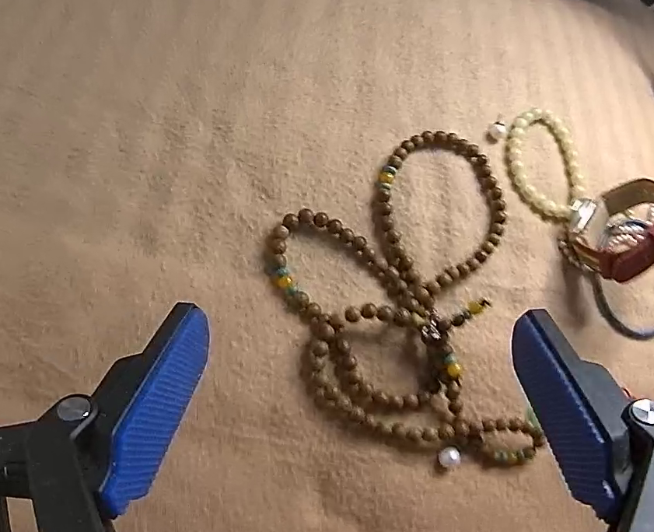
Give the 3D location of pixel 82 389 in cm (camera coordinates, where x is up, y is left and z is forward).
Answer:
(-5.2, 9.6, 16.8)

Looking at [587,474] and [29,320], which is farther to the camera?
[29,320]

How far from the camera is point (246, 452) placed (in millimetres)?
175

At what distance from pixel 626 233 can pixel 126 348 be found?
26.5 centimetres

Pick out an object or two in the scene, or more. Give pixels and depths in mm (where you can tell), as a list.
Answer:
- tan blanket (43, 163): 186 mm
- long brown bead necklace (393, 288)
- red-strapped watch (634, 245)
- pale bead bracelet (541, 163)
- thin metal bangle (642, 311)
- white pearl (448, 459): 185 mm

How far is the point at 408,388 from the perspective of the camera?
195 millimetres

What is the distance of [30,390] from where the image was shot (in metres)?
0.162

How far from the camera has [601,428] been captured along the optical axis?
71 mm

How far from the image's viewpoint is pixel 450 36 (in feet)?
0.841

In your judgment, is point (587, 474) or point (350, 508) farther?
point (350, 508)

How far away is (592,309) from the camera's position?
22.3cm

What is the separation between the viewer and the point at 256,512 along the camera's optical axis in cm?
16.9

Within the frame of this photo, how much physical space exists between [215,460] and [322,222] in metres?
0.108

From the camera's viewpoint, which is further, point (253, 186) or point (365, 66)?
point (365, 66)

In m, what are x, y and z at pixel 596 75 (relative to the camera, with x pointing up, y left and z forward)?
(0.128, -0.190, 0.279)

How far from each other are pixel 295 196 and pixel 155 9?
131mm

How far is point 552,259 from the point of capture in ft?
0.743

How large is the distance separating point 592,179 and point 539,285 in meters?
0.083
